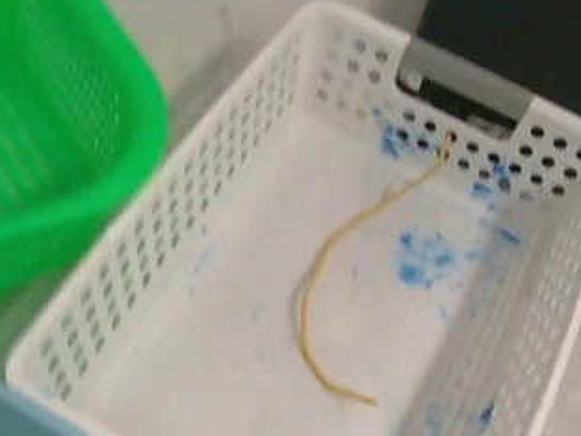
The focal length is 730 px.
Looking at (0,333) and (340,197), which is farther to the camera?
(340,197)

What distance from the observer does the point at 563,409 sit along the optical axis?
0.41 metres

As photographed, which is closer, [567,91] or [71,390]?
[71,390]

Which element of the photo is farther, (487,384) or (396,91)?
(396,91)

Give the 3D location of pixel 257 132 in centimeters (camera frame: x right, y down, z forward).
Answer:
(-2.0, -5.1, 45.7)

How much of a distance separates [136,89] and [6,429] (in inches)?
6.79

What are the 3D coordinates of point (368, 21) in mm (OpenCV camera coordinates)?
(46, -115, 446)

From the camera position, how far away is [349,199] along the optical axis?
0.47m

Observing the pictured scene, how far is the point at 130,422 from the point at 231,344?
0.07 m

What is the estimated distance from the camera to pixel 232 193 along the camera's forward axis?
452mm

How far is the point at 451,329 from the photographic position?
423 mm

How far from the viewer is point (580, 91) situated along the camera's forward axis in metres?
0.47

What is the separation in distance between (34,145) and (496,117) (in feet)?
0.92

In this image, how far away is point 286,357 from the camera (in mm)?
399

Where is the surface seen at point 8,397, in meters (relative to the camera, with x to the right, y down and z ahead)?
(-0.111, 0.071, 0.282)

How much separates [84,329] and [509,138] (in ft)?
0.89

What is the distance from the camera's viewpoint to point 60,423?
279mm

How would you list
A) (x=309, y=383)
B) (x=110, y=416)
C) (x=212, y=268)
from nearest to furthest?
(x=110, y=416), (x=309, y=383), (x=212, y=268)

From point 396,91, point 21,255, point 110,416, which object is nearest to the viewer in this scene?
point 21,255

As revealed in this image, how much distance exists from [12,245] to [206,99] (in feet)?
0.71

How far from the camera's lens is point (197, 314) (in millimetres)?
407

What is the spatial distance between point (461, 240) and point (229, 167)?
15.3 centimetres

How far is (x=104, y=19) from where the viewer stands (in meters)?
0.40
